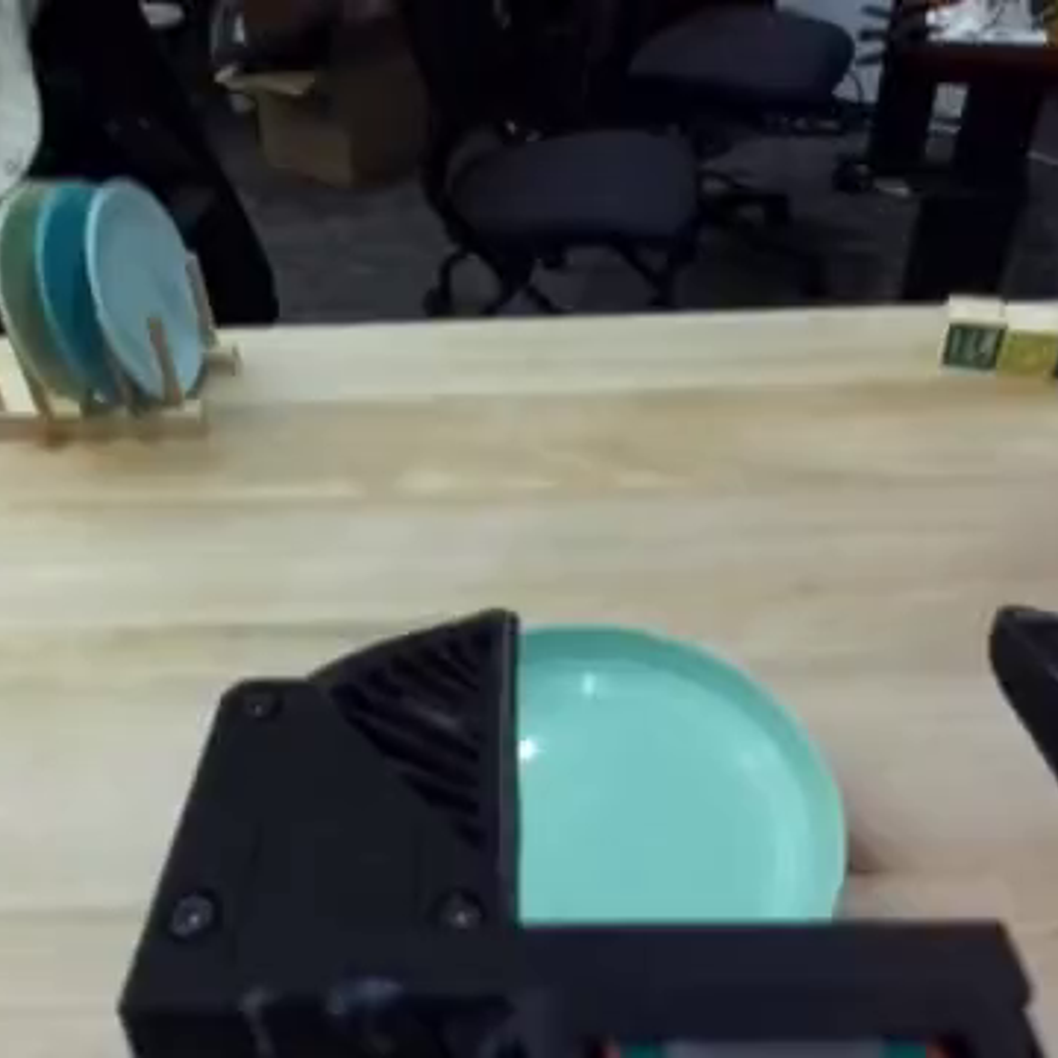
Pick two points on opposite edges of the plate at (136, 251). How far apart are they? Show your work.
Physical size ~ 11.7 cm
Edge pixels: (123, 179), (160, 393)
Apparent size = sqrt((160 - 123)**2 + (393 - 179)**2) = 217 px
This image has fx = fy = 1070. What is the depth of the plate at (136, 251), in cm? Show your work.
Depth = focal length * physical size / apparent size = 1070 * 11.7 / 217 = 57.7 cm
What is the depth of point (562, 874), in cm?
37.9
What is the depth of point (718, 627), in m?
0.474
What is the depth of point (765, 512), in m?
0.531
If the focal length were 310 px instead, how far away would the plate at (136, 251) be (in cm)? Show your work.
Depth = focal length * physical size / apparent size = 310 * 11.7 / 217 = 16.7 cm
